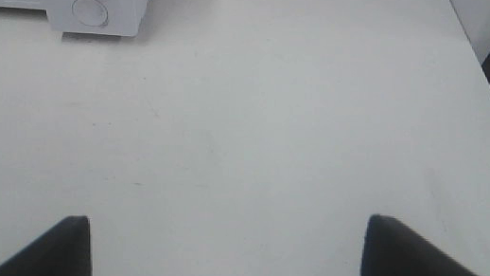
What is the depth value of the round door button at (89, 11)? (Unit: millimetres) Roughly is fine. Digits only.

489

Does the end effector have to travel left to line up with the round door button at (89, 11)? Answer yes or no.

Yes.

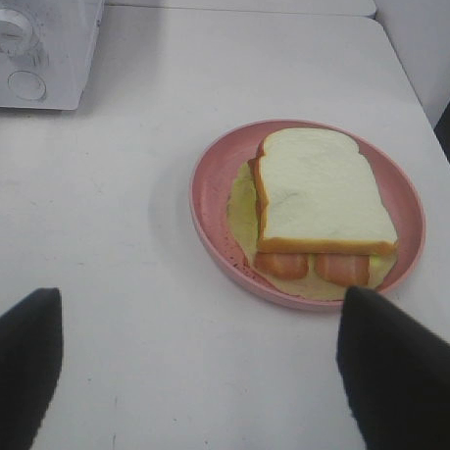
What is the depth value of the sandwich at (313, 228)? (Unit: millimetres) Roughly is fine. Digits only.

383

Does the end effector have to travel left to line up with the pink plate at (234, 148)? Answer yes or no.

No.

